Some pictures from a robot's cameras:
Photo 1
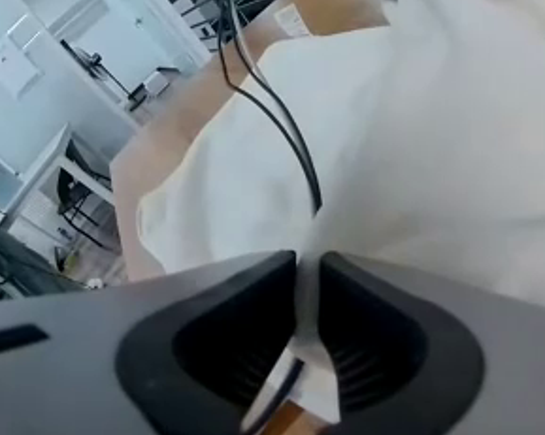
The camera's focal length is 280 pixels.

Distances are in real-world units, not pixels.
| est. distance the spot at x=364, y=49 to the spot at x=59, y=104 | 2847 mm |
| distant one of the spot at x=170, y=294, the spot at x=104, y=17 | the spot at x=104, y=17 |
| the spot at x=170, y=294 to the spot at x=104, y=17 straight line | 5268 mm |
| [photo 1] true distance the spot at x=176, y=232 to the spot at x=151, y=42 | 3988 mm |
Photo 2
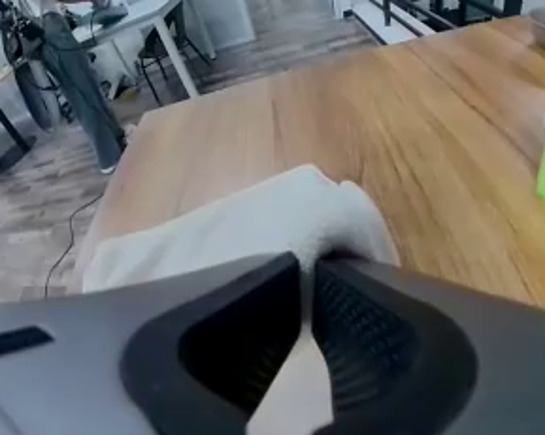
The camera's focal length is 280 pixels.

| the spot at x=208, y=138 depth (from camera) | 388 mm |
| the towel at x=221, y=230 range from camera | 280 mm |
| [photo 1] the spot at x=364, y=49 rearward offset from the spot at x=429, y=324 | 153 mm |
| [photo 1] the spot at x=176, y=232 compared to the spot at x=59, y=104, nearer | the spot at x=176, y=232 |
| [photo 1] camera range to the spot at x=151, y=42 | 3166 mm |
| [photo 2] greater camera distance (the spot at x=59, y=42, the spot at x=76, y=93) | the spot at x=76, y=93 |
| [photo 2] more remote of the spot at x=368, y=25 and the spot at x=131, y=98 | the spot at x=131, y=98 |
